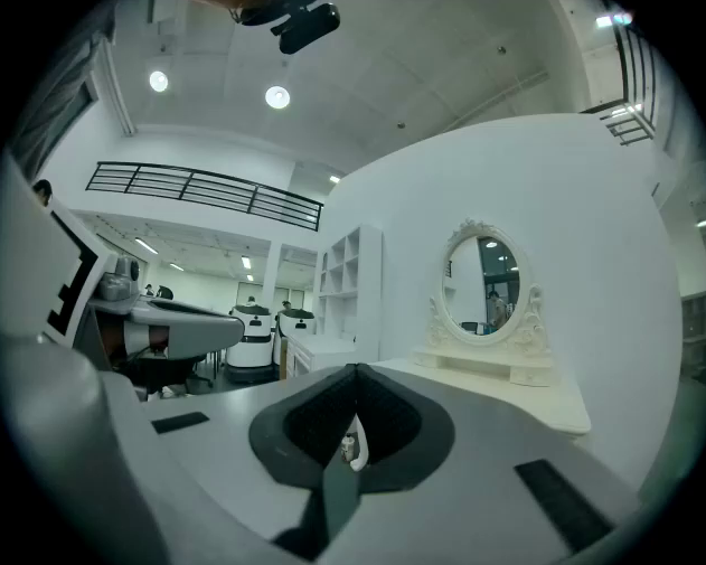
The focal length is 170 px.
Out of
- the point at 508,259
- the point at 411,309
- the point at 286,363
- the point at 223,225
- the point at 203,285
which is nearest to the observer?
the point at 508,259

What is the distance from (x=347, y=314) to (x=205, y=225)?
312.5cm

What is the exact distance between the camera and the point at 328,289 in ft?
6.665

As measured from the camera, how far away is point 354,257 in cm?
157.9

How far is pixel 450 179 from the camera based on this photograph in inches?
40.62

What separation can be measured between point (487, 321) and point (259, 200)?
4107mm

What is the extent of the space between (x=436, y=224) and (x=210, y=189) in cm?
406.7

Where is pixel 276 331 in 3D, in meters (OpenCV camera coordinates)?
(-1.182, 0.764, 2.458)

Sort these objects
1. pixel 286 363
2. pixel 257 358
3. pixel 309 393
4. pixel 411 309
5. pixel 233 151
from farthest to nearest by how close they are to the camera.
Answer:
pixel 233 151, pixel 257 358, pixel 286 363, pixel 411 309, pixel 309 393

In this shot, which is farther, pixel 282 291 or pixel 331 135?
pixel 282 291

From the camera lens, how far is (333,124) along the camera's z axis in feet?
11.503

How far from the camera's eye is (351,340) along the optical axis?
71.65 inches

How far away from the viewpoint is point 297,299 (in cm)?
585.0

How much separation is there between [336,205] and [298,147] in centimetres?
241.8

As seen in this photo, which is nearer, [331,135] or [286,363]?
[286,363]

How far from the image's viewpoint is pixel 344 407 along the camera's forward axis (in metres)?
0.090

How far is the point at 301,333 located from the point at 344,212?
2014 millimetres

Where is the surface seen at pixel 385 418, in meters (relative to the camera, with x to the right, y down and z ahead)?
(0.017, 0.073, 0.076)

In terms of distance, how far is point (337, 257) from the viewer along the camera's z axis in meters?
2.101

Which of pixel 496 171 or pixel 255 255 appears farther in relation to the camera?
pixel 255 255

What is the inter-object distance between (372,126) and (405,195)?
3939 mm

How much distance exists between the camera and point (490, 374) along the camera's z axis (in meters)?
0.603

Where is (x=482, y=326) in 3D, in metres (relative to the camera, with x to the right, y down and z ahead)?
(0.700, 0.237, 0.765)
